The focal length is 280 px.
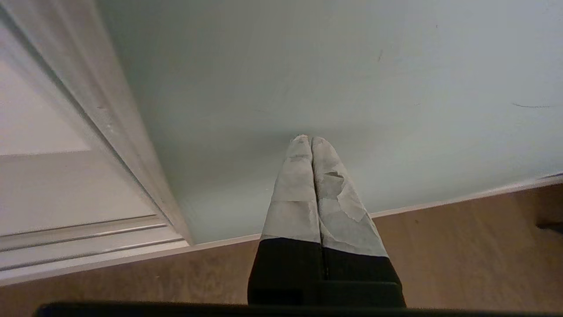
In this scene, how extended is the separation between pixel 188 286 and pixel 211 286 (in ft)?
0.210

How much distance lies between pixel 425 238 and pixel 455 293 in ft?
0.691

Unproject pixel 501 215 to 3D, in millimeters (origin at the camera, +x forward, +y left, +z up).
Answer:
(1220, -960, -243)

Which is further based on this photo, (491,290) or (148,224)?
(491,290)

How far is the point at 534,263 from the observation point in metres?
1.141

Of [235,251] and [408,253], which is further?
[408,253]

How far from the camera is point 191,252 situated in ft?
2.678

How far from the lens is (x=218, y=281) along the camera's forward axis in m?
0.829

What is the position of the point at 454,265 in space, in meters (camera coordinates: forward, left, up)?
(1.080, -0.666, -0.409)

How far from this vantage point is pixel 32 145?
30.1 cm

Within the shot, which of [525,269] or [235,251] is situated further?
[525,269]

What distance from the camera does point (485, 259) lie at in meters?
1.115

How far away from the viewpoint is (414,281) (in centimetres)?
101.5

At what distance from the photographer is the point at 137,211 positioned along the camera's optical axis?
2.471ft

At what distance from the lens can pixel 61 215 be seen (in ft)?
2.293

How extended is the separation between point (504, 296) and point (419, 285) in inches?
14.04

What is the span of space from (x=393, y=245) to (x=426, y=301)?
214 mm

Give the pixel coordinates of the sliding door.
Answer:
(307, 65)
